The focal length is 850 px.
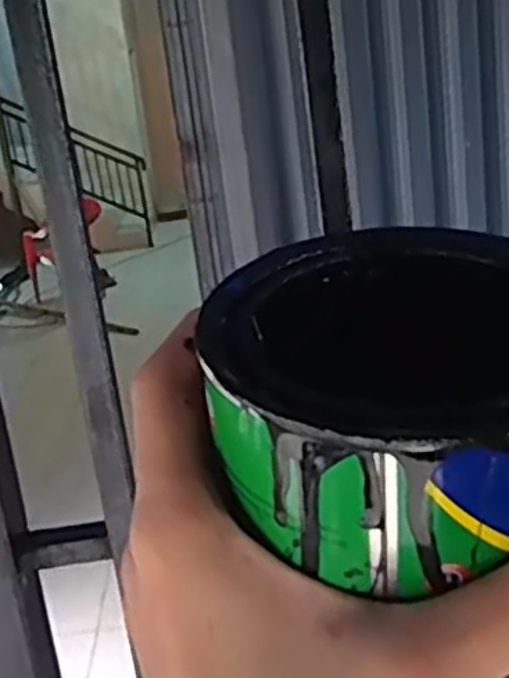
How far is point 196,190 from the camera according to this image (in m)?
1.906

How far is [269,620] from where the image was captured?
0.615ft

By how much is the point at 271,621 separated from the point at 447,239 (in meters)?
0.113

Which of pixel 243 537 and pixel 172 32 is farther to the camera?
pixel 172 32

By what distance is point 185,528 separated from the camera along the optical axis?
0.634 feet

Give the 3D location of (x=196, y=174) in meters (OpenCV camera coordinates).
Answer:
(-0.131, -0.372, 1.883)

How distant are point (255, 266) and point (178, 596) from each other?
0.282 ft

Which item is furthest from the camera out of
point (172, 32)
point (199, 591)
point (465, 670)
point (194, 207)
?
point (194, 207)

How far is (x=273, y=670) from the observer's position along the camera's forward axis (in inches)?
7.26

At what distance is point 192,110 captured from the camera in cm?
179.9

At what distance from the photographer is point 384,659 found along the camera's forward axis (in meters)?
0.173

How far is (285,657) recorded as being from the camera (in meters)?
0.184

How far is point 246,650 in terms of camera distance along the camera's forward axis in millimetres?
187

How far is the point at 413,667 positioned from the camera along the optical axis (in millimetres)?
170

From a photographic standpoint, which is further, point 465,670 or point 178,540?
point 178,540

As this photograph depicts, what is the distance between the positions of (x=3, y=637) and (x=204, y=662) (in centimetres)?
26.8

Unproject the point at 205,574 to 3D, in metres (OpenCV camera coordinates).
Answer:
(-0.010, 0.051, 0.191)

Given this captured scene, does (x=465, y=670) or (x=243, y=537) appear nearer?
(x=465, y=670)

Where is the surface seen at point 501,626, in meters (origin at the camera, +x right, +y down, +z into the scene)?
(0.047, 0.054, 0.169)

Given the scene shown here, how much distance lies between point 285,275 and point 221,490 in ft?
0.201

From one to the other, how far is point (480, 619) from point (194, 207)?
70.86 inches

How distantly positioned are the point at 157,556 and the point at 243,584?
0.065ft

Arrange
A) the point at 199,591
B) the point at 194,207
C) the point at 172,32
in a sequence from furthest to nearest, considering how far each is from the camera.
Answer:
1. the point at 194,207
2. the point at 172,32
3. the point at 199,591
